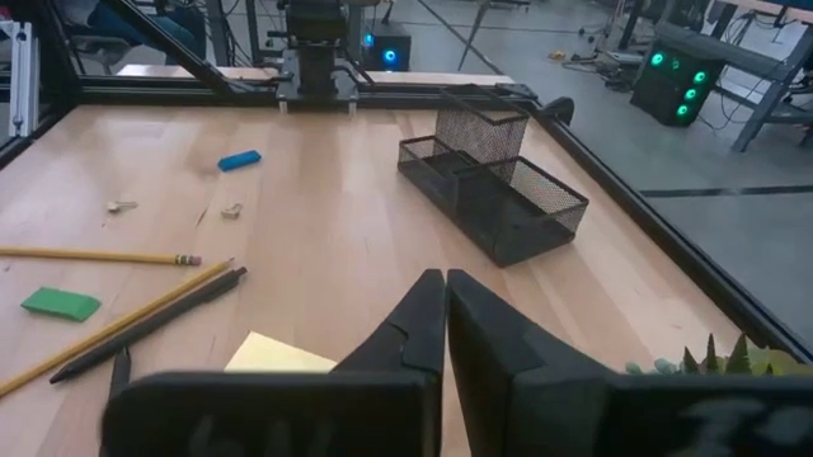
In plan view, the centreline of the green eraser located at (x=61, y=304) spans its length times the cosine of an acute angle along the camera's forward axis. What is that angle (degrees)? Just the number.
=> 83
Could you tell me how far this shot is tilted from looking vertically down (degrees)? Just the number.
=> 52
